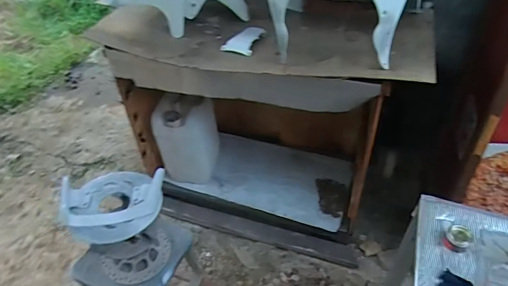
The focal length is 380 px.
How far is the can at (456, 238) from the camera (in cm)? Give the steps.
Edges: (444, 238), (472, 238)
Physical span ≈ 7.2 cm
Apparent span = 472 − 444 = 28 px
Distance = focal length × physical span / apparent span = 380 × 7.2 / 28 = 97.7 cm
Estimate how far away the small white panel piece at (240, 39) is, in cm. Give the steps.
Edges: (220, 49), (266, 31)
Physical span ≈ 17.2 cm
Apparent span = √((266 − 220)² + (49 − 31)²) = 49 px
Distance = focal length × physical span / apparent span = 380 × 17.2 / 49 = 133.4 cm
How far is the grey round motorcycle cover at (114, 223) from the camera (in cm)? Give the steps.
Edges: (58, 211), (162, 203)
Physical span ≈ 27.6 cm
Apparent span = √((162 − 58)² + (211 − 203)²) = 104 px
Distance = focal length × physical span / apparent span = 380 × 27.6 / 104 = 100.8 cm
